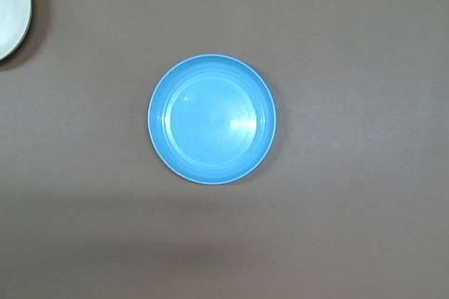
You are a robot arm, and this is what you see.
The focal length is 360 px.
Query: Can you estimate how wide the blue plate actually is? Roughly is fine. Answer in a sentence.
Result: The breadth of the blue plate is about 196 mm.
